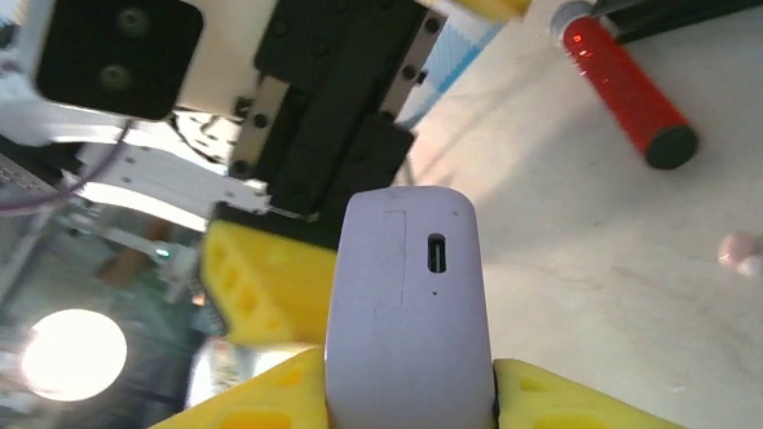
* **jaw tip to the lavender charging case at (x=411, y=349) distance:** 2.4 cm
